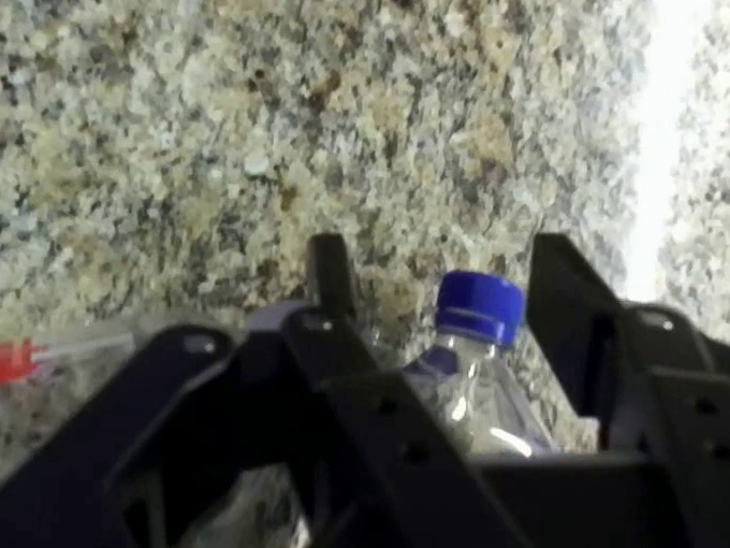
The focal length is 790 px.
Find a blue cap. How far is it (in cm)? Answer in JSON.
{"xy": [478, 313], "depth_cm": 27.1}
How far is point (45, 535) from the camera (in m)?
0.08
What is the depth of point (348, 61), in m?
0.32
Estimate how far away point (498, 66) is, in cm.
33.6
